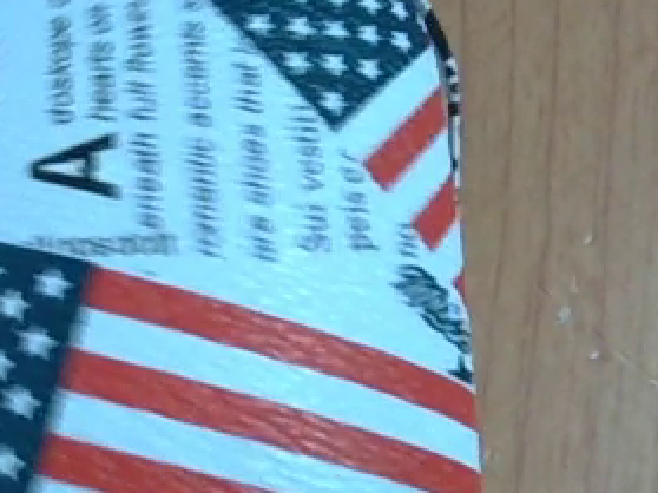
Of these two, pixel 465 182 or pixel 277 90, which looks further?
pixel 465 182

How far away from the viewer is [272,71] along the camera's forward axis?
95mm

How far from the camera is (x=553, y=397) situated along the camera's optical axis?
0.126 m

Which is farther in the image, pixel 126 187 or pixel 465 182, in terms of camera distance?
pixel 465 182

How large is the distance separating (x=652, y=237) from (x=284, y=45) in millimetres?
62

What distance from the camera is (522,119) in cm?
13.5

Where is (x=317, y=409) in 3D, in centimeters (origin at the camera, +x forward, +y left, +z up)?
(8.3, 0.1, -1.5)

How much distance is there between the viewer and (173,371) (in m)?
0.082

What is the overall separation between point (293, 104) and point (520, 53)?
5.4cm

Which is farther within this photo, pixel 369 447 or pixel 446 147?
pixel 446 147

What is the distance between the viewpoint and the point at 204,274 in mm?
85

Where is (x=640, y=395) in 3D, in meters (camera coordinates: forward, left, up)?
(0.127, -0.040, -0.020)

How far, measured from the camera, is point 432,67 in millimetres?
107

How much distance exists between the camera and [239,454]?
80mm

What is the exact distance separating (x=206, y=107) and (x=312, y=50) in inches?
0.53

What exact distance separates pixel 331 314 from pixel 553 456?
50mm

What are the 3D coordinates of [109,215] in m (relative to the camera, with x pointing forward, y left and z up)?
(0.085, 0.020, 0.003)

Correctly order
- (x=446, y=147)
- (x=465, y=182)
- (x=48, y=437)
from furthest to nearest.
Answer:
1. (x=465, y=182)
2. (x=446, y=147)
3. (x=48, y=437)

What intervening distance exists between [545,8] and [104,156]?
7.7 centimetres

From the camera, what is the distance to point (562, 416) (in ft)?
0.410

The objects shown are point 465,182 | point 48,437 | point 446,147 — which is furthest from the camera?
point 465,182

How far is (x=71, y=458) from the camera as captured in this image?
7.8cm
